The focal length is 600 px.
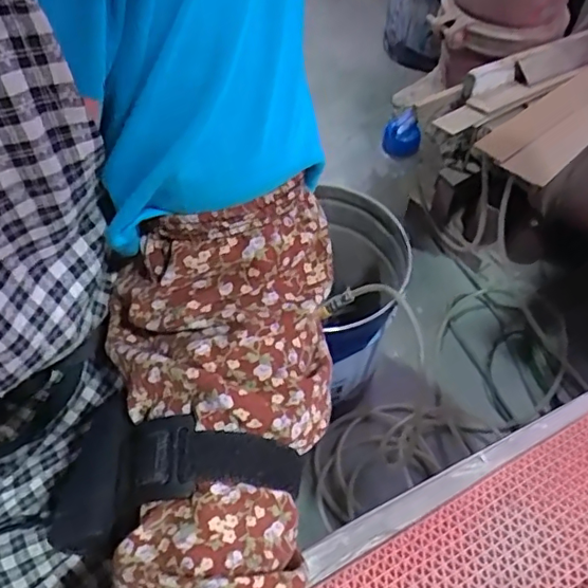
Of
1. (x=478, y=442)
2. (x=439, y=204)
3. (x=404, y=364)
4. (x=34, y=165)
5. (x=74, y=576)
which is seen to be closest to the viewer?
(x=34, y=165)

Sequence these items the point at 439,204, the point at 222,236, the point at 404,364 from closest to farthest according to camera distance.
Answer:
the point at 222,236 < the point at 404,364 < the point at 439,204

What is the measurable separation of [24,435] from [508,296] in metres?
1.102

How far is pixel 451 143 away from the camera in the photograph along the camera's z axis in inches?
48.26

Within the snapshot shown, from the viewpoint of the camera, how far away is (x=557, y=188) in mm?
1173

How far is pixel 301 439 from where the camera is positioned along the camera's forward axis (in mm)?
272

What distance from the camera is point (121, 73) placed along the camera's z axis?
0.683ft

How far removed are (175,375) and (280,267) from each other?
0.067m

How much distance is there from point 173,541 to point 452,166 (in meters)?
1.153

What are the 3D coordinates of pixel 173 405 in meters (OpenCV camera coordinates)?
(-0.054, 0.050, 0.267)

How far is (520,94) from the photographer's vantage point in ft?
3.458

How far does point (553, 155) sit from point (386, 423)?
0.550 metres

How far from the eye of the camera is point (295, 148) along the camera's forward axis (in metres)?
0.264

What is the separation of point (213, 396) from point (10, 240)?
10.3 centimetres

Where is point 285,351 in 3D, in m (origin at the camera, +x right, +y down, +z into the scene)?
(-0.004, 0.027, 0.279)

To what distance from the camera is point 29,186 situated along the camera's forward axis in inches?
8.66

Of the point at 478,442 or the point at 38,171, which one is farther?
the point at 478,442

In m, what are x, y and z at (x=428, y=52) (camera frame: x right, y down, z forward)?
(0.348, -0.623, 1.539)

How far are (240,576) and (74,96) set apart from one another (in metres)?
0.183

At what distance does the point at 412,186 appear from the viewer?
1.320 meters

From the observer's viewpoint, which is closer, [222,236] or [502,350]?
[222,236]

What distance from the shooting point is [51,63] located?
0.616ft
